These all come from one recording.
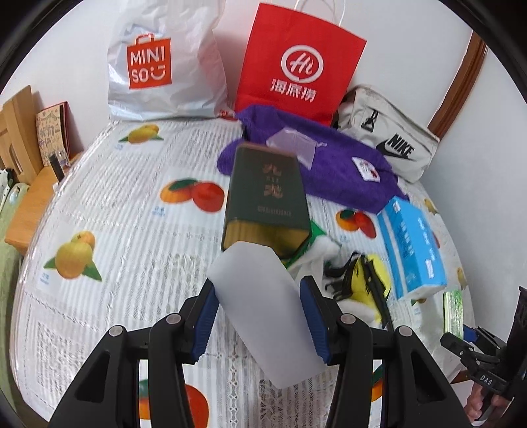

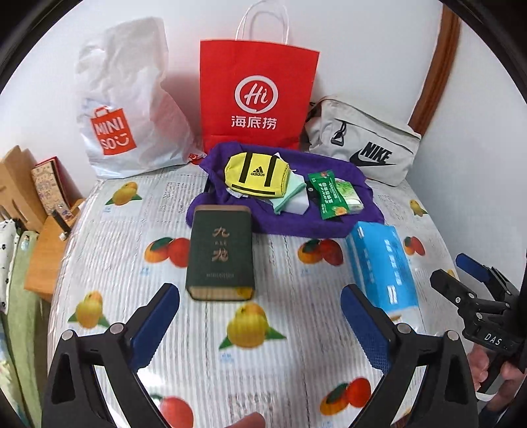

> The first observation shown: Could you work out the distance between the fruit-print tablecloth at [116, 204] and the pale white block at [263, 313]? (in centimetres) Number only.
23
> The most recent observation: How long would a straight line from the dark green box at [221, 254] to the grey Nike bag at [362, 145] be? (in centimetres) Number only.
42
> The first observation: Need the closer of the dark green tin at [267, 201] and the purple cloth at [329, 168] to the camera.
dark green tin
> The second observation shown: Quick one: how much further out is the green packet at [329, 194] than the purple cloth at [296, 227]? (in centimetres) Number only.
6
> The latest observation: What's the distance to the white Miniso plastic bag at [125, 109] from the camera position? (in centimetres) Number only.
23
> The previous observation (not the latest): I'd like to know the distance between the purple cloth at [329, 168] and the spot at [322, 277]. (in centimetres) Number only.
23
